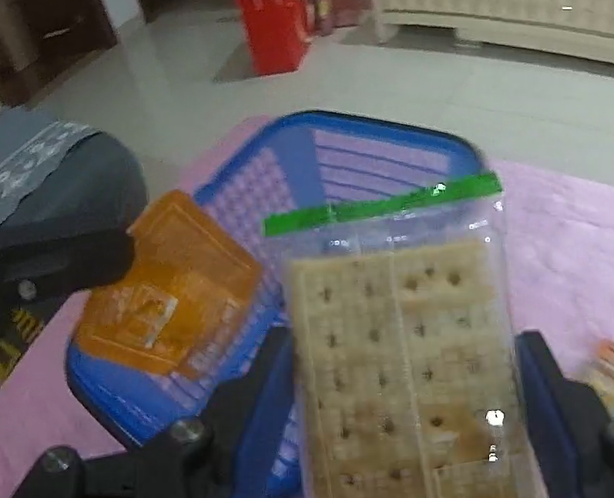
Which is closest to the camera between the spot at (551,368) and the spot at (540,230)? the spot at (551,368)
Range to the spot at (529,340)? 3.8 inches
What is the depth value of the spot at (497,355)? 3.9 inches
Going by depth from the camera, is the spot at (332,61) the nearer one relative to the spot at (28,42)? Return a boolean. true
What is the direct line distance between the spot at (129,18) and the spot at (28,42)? 41.2 inches
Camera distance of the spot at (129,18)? 100.3 inches
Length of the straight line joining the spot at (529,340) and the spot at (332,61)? 66.2 inches
